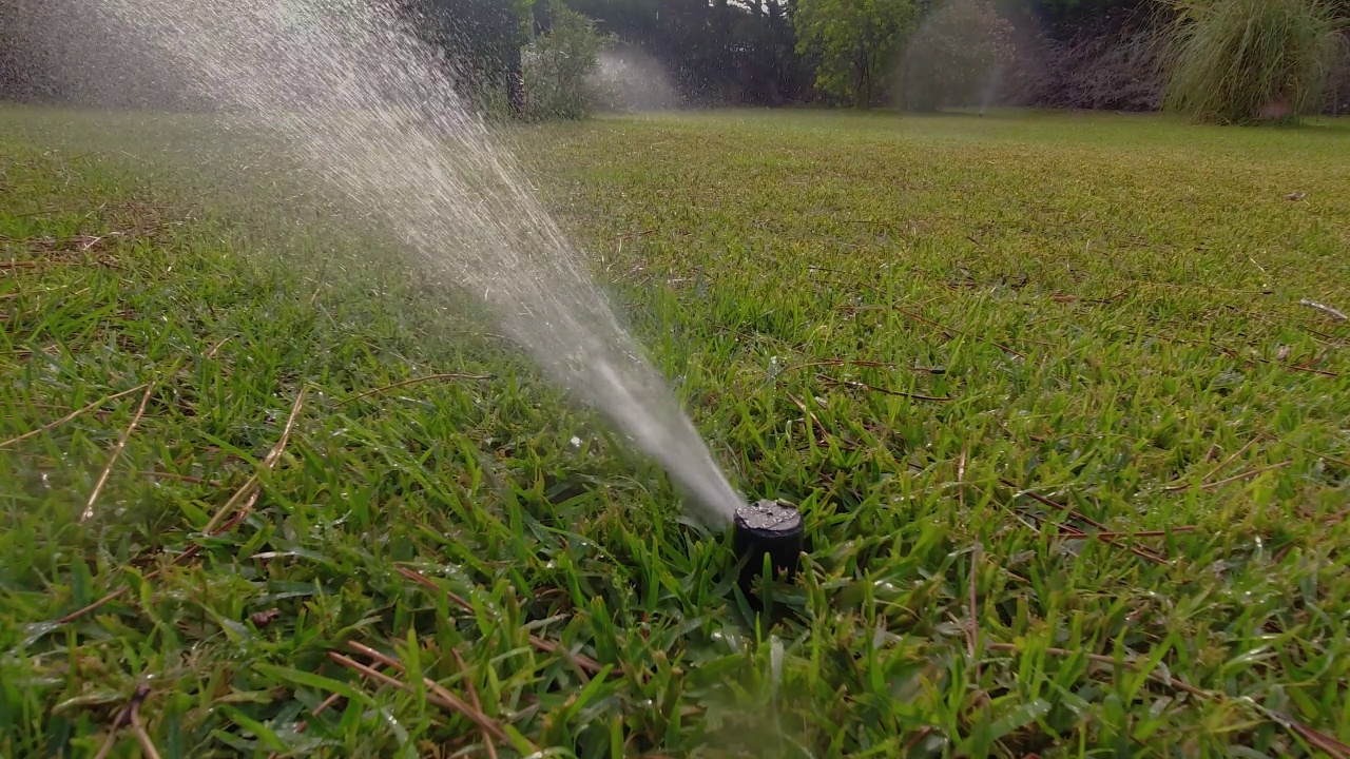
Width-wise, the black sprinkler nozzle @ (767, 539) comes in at 41 millimetres.
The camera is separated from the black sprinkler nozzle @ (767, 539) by 544 millimetres.
